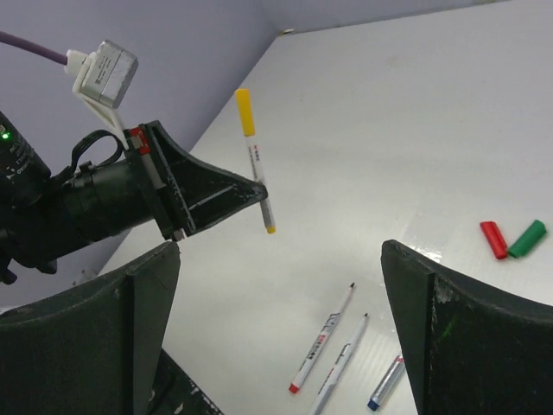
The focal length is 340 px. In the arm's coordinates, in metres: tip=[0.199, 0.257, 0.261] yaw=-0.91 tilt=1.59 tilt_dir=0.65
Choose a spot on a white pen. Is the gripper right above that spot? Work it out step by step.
White pen: pixel (333, 319)
Spot straight below the gripper: (415, 375)
Gap right in the image ≈ -0.072 m
Gap up in the image ≈ 0.066 m
Image right, in the arm's axes = (cos(yaw), sin(yaw)) = (cos(-0.91), sin(-0.91)) = (0.614, -0.790)
Image up, in the arm's axes = (-sin(yaw), cos(yaw)) = (0.790, 0.614)
Move = gap right * image right + gap up * image up = -0.072 * (0.614, -0.790) + 0.066 * (0.790, 0.614) = (0.008, 0.097) m
Target = tip + move = (0.199, 0.257) + (0.008, 0.097) = (0.207, 0.354) m
Distance to move = sqrt(0.008^2 + 0.097^2) = 0.097 m
Lined up (within 0.02 m)? 0.097 >= 0.02, so no
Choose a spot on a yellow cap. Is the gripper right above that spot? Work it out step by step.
Yellow cap: pixel (243, 94)
Spot straight below the gripper: (415, 375)
Gap right in the image ≈ -0.048 m
Gap up in the image ≈ 0.188 m
Image right, in the arm's axes = (cos(yaw), sin(yaw)) = (cos(-0.91), sin(-0.91)) = (0.614, -0.790)
Image up, in the arm's axes = (-sin(yaw), cos(yaw)) = (0.790, 0.614)
Move = gap right * image right + gap up * image up = -0.048 * (0.614, -0.790) + 0.188 * (0.790, 0.614) = (0.119, 0.153) m
Target = tip + move = (0.199, 0.257) + (0.119, 0.153) = (0.318, 0.410) m
Distance to move = sqrt(0.119^2 + 0.153^2) = 0.194 m
Lined up (within 0.02 m)? 0.194 >= 0.02, so no
